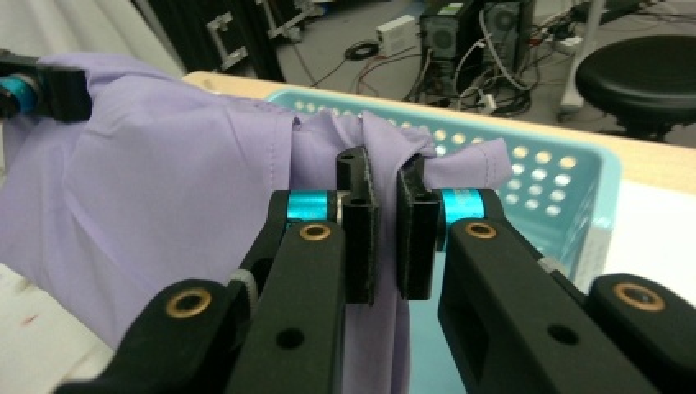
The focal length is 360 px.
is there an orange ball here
no
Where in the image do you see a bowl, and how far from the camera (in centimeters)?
not in the image
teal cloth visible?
no
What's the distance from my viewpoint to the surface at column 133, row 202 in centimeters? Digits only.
14
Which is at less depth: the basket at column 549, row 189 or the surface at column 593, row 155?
surface at column 593, row 155
